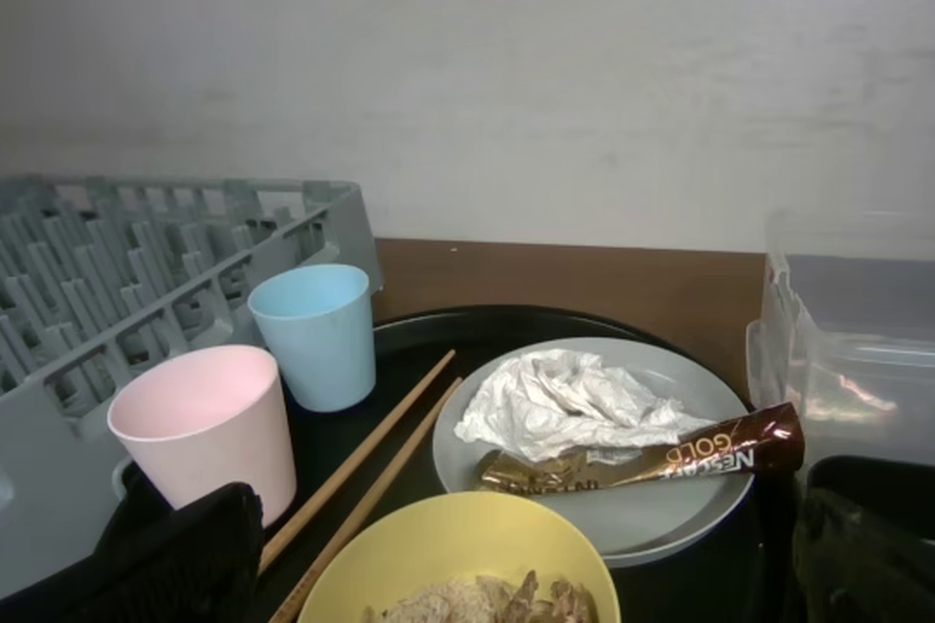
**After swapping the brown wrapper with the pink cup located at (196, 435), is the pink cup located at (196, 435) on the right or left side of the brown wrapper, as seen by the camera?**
right

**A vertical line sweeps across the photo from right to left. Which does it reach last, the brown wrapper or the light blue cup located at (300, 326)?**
the light blue cup

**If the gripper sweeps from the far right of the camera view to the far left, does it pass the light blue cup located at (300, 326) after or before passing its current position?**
after

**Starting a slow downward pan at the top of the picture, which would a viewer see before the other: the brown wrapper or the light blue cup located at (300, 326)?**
the light blue cup

